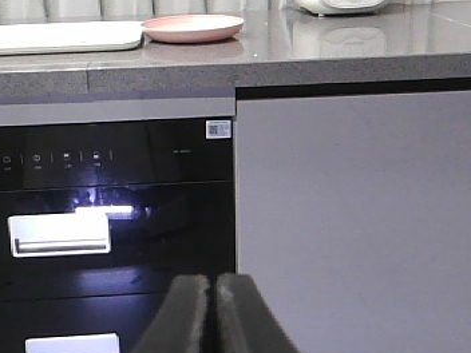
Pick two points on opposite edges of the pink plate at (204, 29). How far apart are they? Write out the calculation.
True span ≈ 18.1 cm
Edges: (143, 29), (240, 29)
Span in the image = 240 − 143 = 97 px
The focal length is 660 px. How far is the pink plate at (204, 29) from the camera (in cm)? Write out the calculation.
Distance = focal length × true span ÷ span in the image = 660 × 18.1 ÷ 97 = 123.2 cm
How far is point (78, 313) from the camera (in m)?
1.155
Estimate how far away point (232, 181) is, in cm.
108.4
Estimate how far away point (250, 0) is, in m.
1.571
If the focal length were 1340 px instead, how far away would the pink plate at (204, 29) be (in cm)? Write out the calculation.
Distance = focal length × true span ÷ span in the image = 1340 × 18.1 ÷ 97 = 250.0 cm
